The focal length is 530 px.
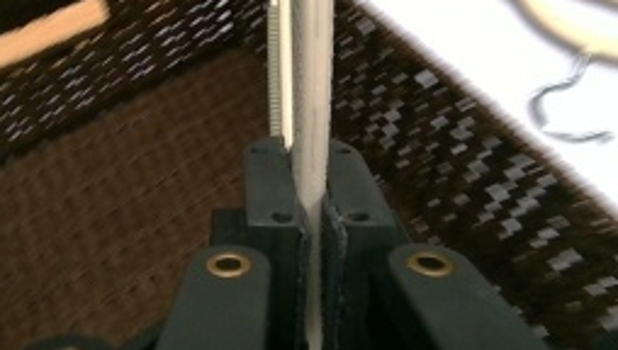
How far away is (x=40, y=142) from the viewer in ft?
1.11

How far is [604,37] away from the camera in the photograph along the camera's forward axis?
0.42 meters

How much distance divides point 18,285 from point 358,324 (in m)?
0.27

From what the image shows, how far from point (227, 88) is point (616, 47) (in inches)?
11.28

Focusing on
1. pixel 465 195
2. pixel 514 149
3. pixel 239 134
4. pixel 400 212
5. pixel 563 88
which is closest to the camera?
pixel 514 149

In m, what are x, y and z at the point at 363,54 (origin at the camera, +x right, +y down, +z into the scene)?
(0.027, -0.062, 0.273)

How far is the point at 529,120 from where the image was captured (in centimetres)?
37.9

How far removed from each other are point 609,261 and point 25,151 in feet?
1.08

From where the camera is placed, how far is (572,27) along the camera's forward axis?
42.1 cm

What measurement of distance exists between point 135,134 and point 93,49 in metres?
0.06

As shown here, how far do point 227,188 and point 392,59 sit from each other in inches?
5.23

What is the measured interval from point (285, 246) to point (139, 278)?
238mm

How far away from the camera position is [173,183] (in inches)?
12.91

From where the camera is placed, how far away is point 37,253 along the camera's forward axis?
297 millimetres

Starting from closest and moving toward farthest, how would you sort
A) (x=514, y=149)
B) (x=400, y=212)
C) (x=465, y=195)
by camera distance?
(x=514, y=149), (x=465, y=195), (x=400, y=212)

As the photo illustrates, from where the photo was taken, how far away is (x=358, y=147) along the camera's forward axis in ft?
1.10

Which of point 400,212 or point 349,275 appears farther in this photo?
point 400,212

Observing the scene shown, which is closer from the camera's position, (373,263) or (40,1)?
(373,263)

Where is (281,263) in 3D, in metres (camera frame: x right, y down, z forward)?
(-0.005, 0.014, 0.082)

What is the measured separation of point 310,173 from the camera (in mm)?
87

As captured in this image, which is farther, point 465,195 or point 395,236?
point 465,195

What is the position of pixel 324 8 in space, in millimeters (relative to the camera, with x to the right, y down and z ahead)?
(2, -24, 76)

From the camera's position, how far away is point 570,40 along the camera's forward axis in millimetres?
415
